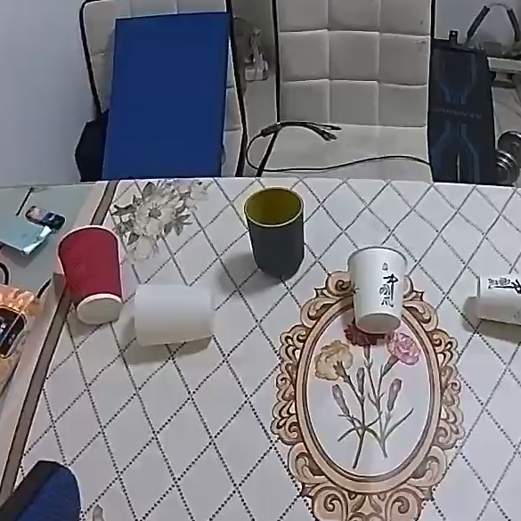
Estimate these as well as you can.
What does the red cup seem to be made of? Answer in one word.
Paper
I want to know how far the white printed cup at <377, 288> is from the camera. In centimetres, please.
61.8
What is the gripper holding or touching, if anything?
No gripper is clearly visible, and nothing appears to be held.
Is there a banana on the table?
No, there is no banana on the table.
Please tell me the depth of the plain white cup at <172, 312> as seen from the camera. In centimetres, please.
61.4
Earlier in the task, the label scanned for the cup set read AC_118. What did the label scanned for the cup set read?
AC_118
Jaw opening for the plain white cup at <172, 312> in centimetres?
9.8
